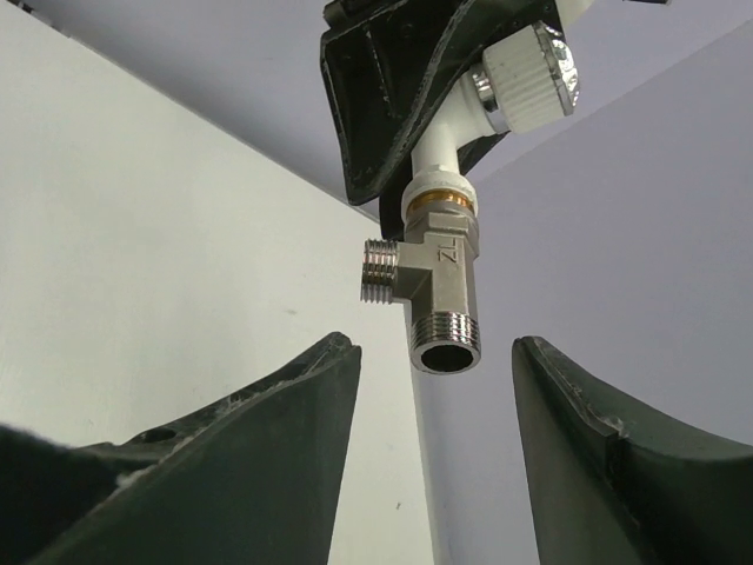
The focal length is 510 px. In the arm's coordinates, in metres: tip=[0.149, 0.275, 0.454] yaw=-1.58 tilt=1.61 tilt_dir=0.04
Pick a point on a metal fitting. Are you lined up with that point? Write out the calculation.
Metal fitting: pixel (417, 270)
Going straight down, the gripper lands at: (434, 342)
Error right in the picture ≈ -0.009 m
Error up in the picture ≈ 0.023 m
Picture right, in the arm's axes = (cos(yaw), sin(yaw)) = (cos(-1.58), sin(-1.58)) = (-0.009, -1.000)
Picture up, in the arm's axes = (-sin(yaw), cos(yaw)) = (1.000, -0.009)
Move = error right × picture right + error up × picture up = -0.009 × (-0.009, -1.000) + 0.023 × (1.000, -0.009) = (0.023, 0.009) m
Goal = tip + move = (0.149, 0.275) + (0.023, 0.009) = (0.172, 0.284) m
Distance to move = √(0.023² + 0.009²) = 0.025 m
Lined up (within 0.02 m)? 0.025 ≥ 0.02, so no
